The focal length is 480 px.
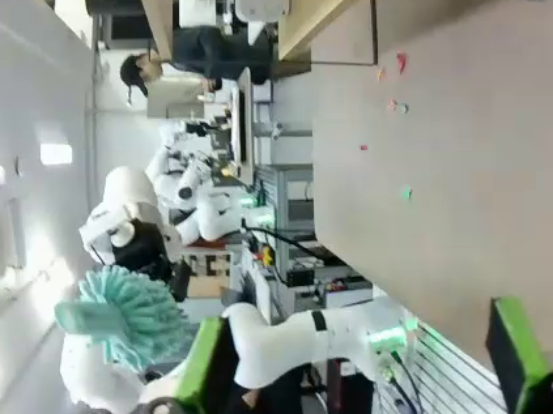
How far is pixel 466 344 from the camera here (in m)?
0.511

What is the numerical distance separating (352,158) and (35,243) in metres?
3.966

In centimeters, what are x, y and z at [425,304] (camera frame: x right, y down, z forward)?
(19.9, 13.3, 60.9)

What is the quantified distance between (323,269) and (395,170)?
193.5cm

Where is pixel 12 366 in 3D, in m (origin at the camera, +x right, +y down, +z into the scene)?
(-2.052, 1.253, 3.174)

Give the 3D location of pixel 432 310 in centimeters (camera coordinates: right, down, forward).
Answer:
(20.2, 13.6, 59.0)

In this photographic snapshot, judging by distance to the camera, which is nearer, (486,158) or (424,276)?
(486,158)

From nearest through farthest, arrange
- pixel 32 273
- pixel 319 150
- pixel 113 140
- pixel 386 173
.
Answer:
1. pixel 386 173
2. pixel 319 150
3. pixel 32 273
4. pixel 113 140

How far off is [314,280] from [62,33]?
13.756 ft

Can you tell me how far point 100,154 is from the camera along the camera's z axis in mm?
6086

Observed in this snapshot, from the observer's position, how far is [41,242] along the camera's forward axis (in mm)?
4135

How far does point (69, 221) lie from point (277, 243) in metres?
3.559

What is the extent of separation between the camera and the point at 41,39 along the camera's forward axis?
4097 mm

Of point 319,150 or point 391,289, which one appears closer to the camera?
point 391,289

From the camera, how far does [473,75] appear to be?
1.511 ft

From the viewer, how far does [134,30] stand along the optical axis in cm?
619.2

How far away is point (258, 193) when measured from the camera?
9.559 feet

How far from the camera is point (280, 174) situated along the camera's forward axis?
2454 millimetres

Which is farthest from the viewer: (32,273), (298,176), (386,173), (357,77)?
(32,273)

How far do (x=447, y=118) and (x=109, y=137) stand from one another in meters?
6.157

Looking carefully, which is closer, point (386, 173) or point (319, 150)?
point (386, 173)

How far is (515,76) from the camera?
394 mm

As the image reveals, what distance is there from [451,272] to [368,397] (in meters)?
1.928
